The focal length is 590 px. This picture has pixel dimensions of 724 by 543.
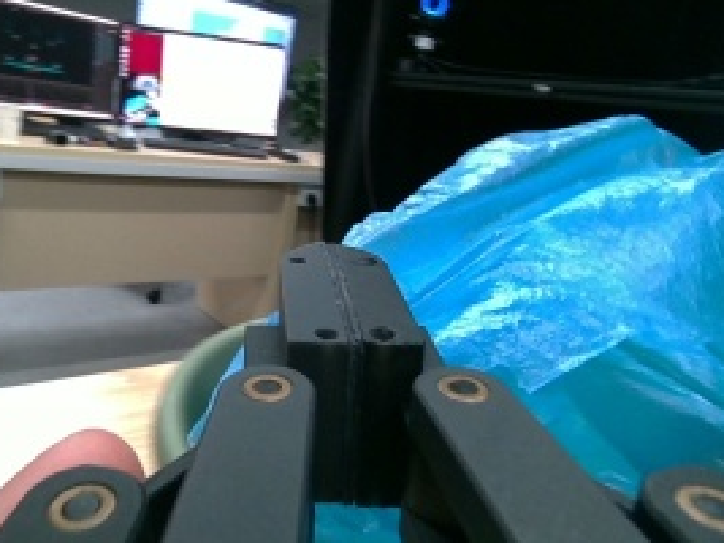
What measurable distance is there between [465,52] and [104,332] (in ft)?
5.453

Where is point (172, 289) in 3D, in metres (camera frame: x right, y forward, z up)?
(-0.953, 2.854, -0.089)

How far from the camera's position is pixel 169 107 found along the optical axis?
2.154 meters

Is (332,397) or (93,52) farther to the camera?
(93,52)

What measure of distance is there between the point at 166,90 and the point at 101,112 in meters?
0.256

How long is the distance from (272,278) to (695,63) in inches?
58.42

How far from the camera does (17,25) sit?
1725 millimetres

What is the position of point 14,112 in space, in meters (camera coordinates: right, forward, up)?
(-1.017, 1.588, 0.467)

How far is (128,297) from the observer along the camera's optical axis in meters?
2.628

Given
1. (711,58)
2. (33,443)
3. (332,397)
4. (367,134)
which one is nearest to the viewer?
(332,397)

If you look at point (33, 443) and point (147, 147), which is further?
point (147, 147)

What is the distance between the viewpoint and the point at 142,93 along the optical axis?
2.094 m

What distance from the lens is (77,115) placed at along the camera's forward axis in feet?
6.448

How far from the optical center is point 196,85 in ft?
7.131

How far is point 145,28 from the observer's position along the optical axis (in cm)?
203.7

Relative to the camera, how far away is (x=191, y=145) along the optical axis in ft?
6.805

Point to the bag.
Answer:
(622, 289)

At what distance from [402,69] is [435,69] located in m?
0.090
